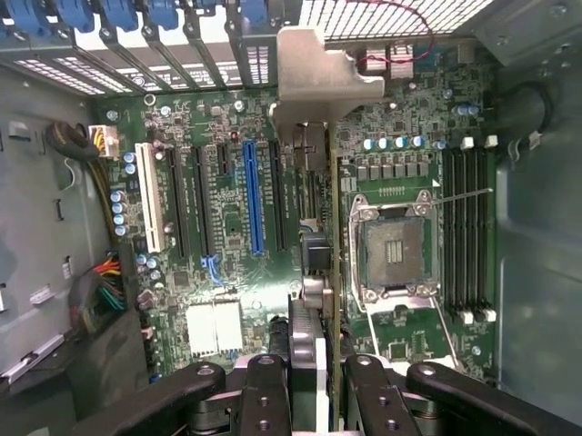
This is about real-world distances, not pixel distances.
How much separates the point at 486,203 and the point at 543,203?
51 mm

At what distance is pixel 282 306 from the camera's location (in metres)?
0.308

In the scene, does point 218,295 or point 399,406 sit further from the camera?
point 218,295

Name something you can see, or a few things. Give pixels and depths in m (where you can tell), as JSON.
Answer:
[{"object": "silver end bracket", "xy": [318, 76]}, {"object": "motherboard", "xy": [237, 273], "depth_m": 0.302}, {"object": "gpu", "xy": [314, 259]}]

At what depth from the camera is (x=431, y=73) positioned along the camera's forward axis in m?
0.289

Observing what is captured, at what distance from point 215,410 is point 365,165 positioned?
0.239 m

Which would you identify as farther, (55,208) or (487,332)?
(487,332)

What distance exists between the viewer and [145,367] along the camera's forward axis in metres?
0.287

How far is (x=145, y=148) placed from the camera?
0.273 metres

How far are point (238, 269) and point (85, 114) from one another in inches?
6.72

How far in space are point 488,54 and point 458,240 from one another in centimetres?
15.3

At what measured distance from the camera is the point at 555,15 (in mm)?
184

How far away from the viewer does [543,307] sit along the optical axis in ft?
0.857

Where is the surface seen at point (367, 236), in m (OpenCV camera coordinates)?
(0.065, 0.012, 0.301)

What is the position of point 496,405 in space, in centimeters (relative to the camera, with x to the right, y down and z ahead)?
(4.8, 4.3, 8.2)

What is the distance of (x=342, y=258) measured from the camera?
1.001 ft

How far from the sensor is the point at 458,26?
23.8 centimetres

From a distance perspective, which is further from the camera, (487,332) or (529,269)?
(487,332)
